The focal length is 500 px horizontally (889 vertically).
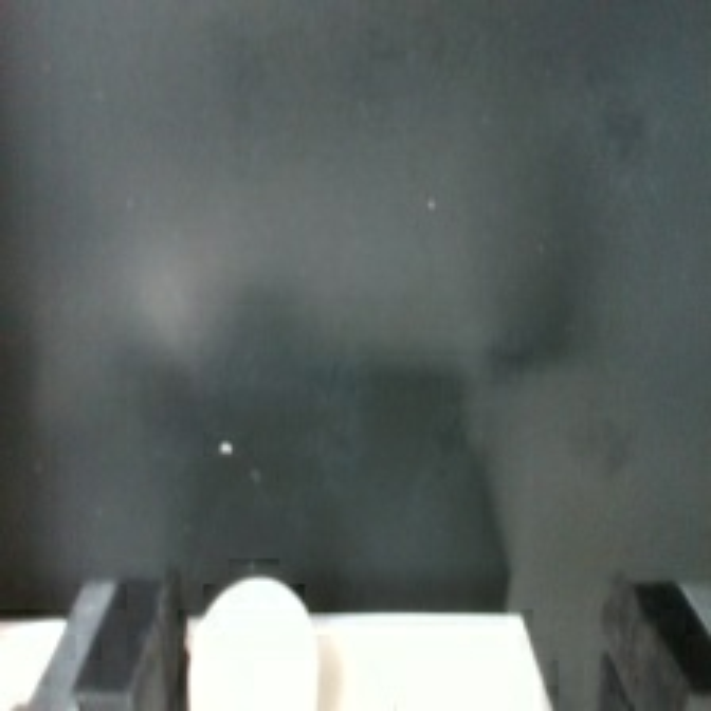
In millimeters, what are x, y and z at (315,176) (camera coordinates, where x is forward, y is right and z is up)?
(86, -8, 17)

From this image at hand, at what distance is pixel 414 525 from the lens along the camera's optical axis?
10.5cm

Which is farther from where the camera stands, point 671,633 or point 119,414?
point 119,414

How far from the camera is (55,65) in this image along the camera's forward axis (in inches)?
3.07

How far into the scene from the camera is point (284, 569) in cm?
10.6

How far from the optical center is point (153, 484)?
98mm

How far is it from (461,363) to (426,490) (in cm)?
1.7

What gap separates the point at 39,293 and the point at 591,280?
10.1cm

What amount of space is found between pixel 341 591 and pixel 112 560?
0.154 ft

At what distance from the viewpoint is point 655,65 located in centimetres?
8.7

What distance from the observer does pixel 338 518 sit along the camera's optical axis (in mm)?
104

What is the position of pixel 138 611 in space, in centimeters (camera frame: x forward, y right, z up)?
(7.3, -3.3, -2.1)

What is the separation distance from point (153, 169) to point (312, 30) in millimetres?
30

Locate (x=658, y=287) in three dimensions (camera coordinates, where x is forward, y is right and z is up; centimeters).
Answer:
(9.8, 5.8, 0.7)

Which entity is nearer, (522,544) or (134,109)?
(134,109)

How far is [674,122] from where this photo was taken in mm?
90

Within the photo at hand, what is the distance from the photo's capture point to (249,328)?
3.61 inches

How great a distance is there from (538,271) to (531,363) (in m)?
0.011

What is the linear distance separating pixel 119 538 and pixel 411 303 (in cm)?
6.4

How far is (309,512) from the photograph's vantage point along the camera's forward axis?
0.103 metres
